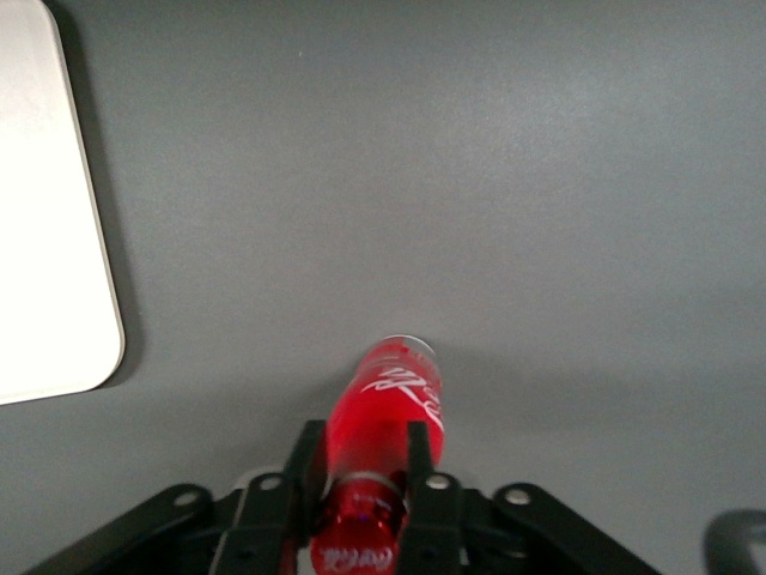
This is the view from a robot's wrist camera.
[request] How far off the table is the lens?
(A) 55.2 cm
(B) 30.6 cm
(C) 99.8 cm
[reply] (B)
